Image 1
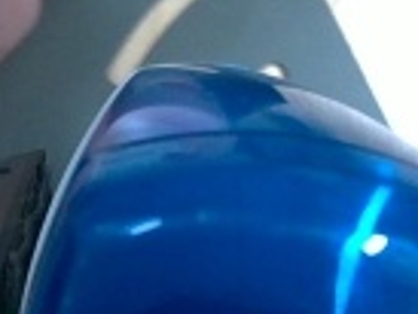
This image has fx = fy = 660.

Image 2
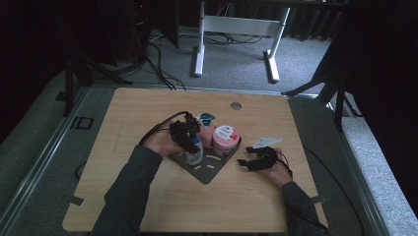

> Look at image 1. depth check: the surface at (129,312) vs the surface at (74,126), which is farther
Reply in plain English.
It would be the surface at (74,126).
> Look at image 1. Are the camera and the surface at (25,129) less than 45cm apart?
yes
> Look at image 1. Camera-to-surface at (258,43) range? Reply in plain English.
Its depth is about 22.6cm.
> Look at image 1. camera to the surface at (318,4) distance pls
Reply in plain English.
The surface at (318,4) sits about 23.0cm away.
